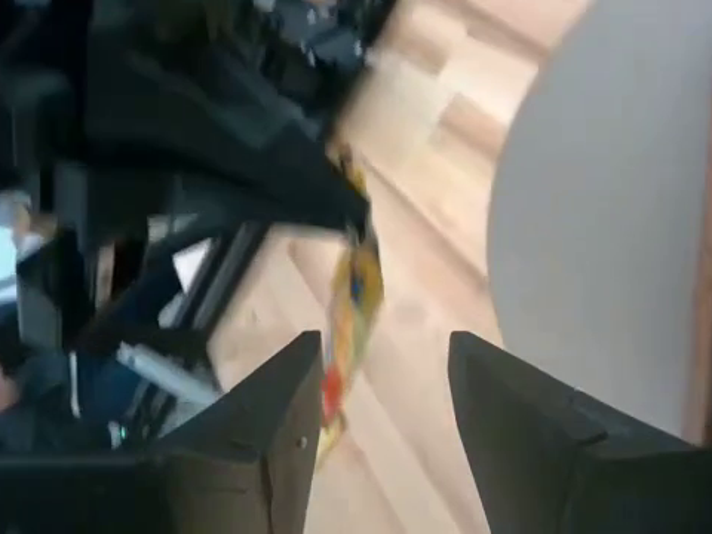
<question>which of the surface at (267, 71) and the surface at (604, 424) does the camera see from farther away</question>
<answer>The surface at (267, 71)</answer>
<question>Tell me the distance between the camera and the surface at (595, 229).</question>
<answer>About 298 mm</answer>
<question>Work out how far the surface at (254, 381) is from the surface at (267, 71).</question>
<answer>About 428 mm</answer>
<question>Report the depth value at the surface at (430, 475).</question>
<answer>About 355 mm</answer>
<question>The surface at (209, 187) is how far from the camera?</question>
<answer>About 135 mm</answer>
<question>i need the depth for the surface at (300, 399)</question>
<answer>About 74 mm</answer>
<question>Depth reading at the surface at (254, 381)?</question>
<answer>About 76 mm</answer>
